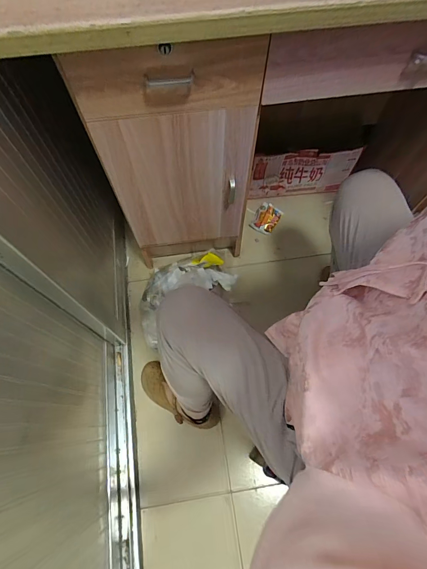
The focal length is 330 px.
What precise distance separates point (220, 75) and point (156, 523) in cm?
93.7

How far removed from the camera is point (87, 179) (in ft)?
2.382

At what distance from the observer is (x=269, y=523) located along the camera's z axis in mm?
261

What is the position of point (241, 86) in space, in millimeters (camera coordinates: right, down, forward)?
(42, -293, 485)

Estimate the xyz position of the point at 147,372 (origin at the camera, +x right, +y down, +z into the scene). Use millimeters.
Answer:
(-181, 242, 900)

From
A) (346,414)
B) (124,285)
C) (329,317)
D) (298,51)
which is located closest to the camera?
(346,414)

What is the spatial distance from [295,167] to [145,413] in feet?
2.781

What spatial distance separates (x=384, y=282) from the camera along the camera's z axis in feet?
1.014

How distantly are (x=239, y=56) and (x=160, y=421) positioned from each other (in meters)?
0.842

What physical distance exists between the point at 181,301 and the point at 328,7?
420 millimetres

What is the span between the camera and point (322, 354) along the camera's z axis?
307mm

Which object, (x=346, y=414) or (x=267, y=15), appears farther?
(x=267, y=15)

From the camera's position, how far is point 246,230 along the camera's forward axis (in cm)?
109.1

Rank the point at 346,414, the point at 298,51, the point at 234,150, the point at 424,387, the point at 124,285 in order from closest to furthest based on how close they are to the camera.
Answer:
the point at 424,387 → the point at 346,414 → the point at 298,51 → the point at 234,150 → the point at 124,285

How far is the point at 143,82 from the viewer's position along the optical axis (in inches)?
18.18

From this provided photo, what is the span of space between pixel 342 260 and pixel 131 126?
0.454m

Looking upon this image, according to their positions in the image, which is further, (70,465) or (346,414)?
(70,465)

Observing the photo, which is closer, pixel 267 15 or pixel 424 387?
pixel 424 387

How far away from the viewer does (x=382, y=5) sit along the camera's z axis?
378 mm

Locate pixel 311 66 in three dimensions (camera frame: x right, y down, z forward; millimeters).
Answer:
(140, -313, 471)

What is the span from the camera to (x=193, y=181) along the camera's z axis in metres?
0.664

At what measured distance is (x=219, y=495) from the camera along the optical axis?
0.804 meters

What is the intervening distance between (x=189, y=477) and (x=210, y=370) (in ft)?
1.581
